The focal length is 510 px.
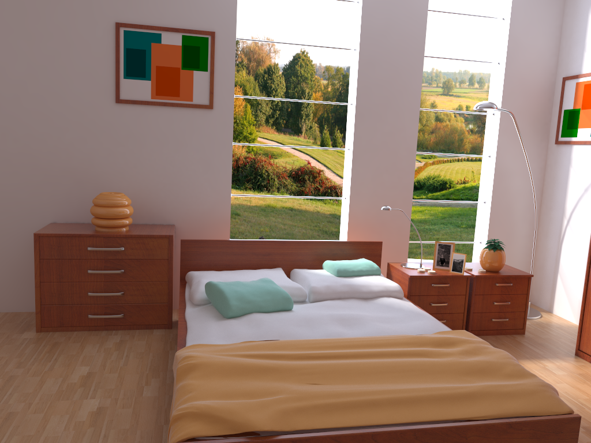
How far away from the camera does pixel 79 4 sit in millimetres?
3292

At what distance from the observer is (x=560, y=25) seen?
402 centimetres

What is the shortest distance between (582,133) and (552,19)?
959 millimetres

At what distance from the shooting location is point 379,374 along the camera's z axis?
2.03 m

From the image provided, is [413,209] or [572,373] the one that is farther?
[413,209]

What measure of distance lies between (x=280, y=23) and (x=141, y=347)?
397 cm

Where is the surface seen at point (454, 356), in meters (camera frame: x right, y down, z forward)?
(0.69, 0.58, 2.22)

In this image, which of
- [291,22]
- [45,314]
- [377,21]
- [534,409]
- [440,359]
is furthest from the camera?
[291,22]

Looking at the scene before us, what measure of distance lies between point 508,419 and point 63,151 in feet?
9.93

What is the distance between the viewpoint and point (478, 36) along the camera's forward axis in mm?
5680

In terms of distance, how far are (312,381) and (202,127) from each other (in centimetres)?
217

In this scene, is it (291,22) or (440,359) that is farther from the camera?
(291,22)

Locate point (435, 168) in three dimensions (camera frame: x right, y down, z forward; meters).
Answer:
(1.62, -0.62, 5.93)

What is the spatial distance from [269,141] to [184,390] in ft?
13.8

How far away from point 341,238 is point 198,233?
44.2 inches

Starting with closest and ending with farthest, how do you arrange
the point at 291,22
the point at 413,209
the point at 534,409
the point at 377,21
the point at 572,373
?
the point at 534,409 < the point at 572,373 < the point at 377,21 < the point at 291,22 < the point at 413,209

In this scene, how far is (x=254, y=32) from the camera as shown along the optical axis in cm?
555

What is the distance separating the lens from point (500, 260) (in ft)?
11.3

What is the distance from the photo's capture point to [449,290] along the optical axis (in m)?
3.38

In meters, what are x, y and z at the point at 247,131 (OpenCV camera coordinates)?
(-0.54, -1.00, 5.69)

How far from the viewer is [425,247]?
19.9ft

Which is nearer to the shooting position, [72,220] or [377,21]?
[72,220]

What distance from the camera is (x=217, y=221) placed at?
3686 millimetres
